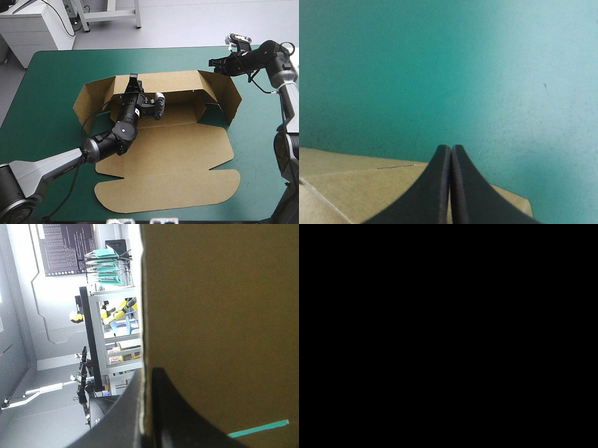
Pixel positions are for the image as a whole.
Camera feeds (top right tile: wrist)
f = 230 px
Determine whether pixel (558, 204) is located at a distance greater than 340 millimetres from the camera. no
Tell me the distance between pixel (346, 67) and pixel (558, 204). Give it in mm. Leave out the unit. 348
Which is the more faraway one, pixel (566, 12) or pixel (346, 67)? pixel (346, 67)
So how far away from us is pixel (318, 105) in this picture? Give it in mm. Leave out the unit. 387
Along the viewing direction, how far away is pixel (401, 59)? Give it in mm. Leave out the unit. 338
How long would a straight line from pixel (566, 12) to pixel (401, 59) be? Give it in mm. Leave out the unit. 218
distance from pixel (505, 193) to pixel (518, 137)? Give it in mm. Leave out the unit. 60
